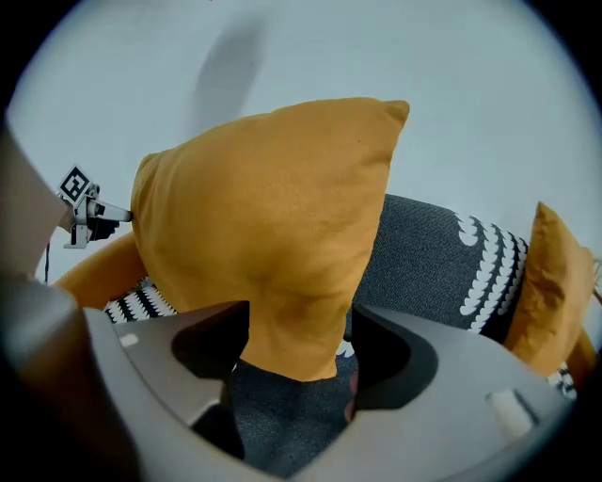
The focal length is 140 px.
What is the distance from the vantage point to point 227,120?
0.25 metres

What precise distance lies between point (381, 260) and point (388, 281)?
3.9 centimetres

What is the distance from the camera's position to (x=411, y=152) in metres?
0.17

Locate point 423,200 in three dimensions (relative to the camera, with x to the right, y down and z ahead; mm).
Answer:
(214, -64, 198)

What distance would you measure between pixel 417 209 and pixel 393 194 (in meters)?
0.05

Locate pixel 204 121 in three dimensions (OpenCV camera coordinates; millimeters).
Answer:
(-250, -299, 268)

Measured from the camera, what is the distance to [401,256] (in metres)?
0.18

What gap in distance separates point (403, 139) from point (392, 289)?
9.46 inches

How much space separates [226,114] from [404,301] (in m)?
0.52

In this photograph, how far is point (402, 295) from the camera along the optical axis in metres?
0.19

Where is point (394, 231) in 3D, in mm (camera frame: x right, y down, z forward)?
(137, -8, 186)

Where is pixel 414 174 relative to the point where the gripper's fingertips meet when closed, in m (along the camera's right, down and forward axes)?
(0.196, -0.156, 0.082)

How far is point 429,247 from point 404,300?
9.4cm

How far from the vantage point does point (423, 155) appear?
169 mm

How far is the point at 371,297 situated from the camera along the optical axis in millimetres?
209

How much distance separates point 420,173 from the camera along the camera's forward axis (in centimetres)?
18.3

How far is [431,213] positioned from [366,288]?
157 mm

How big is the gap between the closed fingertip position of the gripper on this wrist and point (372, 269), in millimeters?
151

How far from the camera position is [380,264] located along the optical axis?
0.20 meters

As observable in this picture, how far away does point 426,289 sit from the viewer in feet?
0.58
